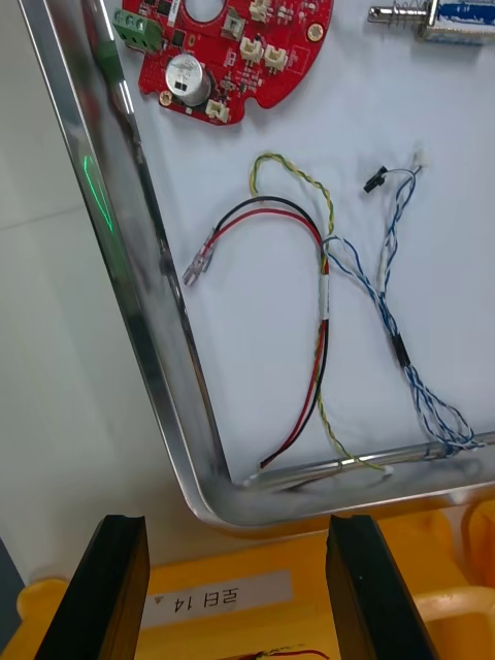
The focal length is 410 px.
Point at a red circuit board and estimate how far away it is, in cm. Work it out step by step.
Location: (296, 28)
Edge pixels: (143, 62), (312, 62)
Size in the image = 312 − 143 = 169 px
Actual size ≈ 7.5 cm
Depth = focal length × actual size / size in the image = 410 × 7.5 / 169 = 18.2 cm
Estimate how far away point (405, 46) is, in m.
0.179
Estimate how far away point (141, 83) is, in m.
0.182
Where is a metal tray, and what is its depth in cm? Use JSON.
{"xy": [77, 56], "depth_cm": 16.5}
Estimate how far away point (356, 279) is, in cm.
21.0
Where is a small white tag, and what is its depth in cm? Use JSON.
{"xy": [325, 281], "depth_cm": 21.0}
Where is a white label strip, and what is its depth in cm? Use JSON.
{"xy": [275, 588], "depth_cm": 22.9}
